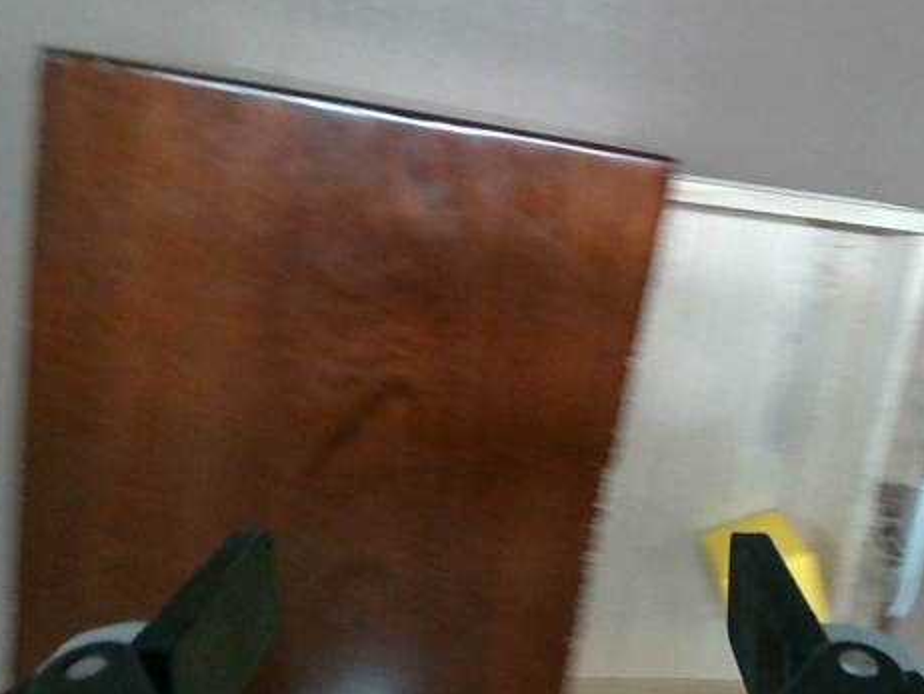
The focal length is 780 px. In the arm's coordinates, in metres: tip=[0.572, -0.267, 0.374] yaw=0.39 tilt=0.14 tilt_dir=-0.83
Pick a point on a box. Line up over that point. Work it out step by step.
Box: pixel (325, 369)
Spot straight below the gripper: (507, 316)
Gap right in the image ≈ -0.079 m
Gap up in the image ≈ -0.021 m
Image right, in the arm's axes = (cos(yaw), sin(yaw)) = (cos(0.39), sin(0.39)) = (0.925, 0.380)
Image up, in the arm's axes = (-sin(yaw), cos(yaw)) = (-0.380, 0.925)
Move = gap right × image right + gap up × image up = -0.079 × (0.925, 0.380) + (-0.021) × (-0.380, 0.925) = (-0.065, -0.049) m
Target = tip + move = (0.572, -0.267) + (-0.065, -0.049) = (0.507, -0.316) m
Length of the move = √((-0.065)² + (-0.049)²) = 0.081 m
Already lined up (within 0.02 m)? 0.081 ≥ 0.02, so no
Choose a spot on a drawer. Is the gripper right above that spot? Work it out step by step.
Drawer: pixel (787, 353)
Spot straight below the gripper: (507, 316)
Gap right in the image ≈ 0.158 m
Gap up in the image ≈ -0.057 m
Image right, in the arm's axes = (cos(yaw), sin(yaw)) = (cos(0.39), sin(0.39)) = (0.925, 0.380)
Image up, in the arm's axes = (-sin(yaw), cos(yaw)) = (-0.380, 0.925)
Move = gap right × image right + gap up × image up = 0.158 × (0.925, 0.380) + (-0.057) × (-0.380, 0.925) = (0.168, 0.007) m
Target = tip + move = (0.572, -0.267) + (0.168, 0.007) = (0.740, -0.260) m
Length of the move = √(0.168² + 0.007²) = 0.168 m
Lined up (within 0.02 m)? 0.168 ≥ 0.02, so no
